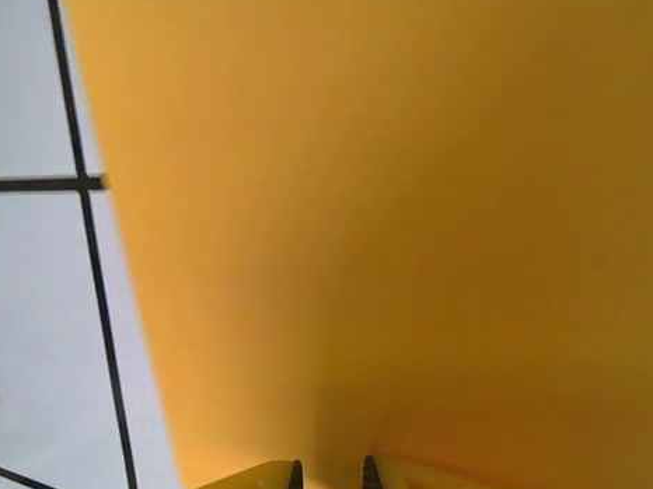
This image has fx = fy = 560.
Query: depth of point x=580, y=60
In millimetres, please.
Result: 76 millimetres.
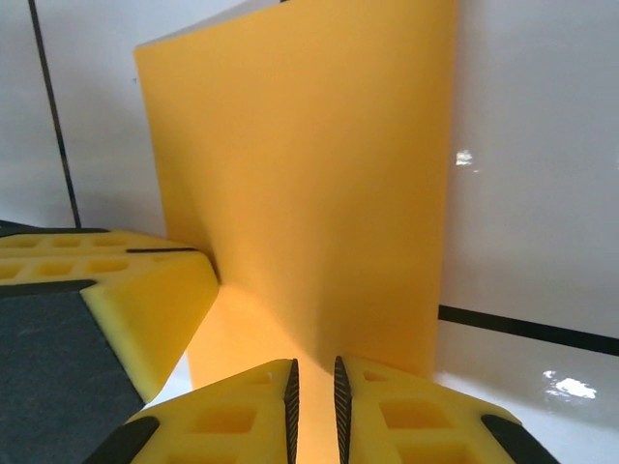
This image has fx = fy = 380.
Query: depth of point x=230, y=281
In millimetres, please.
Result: 120 millimetres.
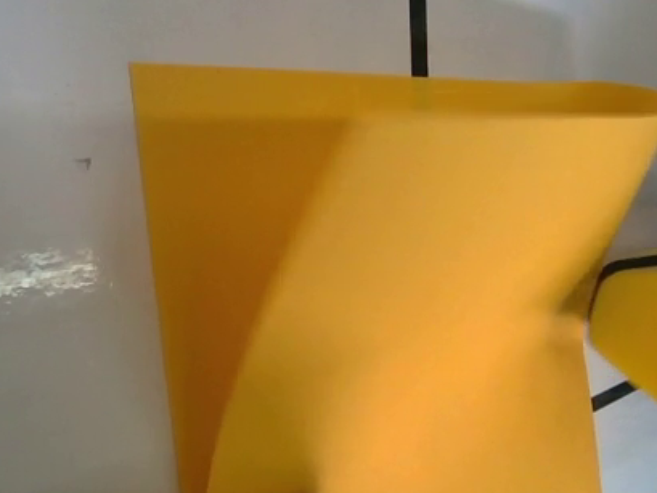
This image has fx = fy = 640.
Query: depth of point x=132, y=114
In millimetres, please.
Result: 73 millimetres.
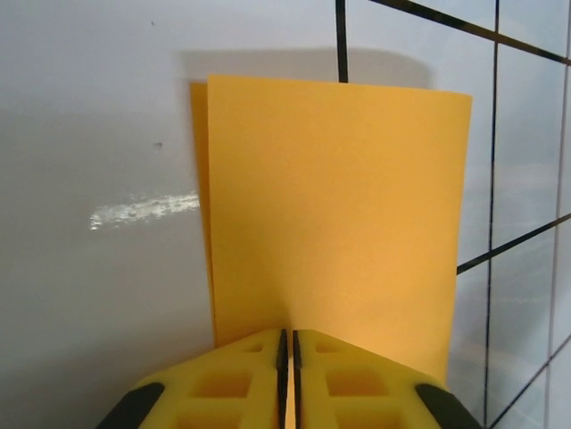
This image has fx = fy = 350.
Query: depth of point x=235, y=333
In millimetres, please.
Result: 85 millimetres.
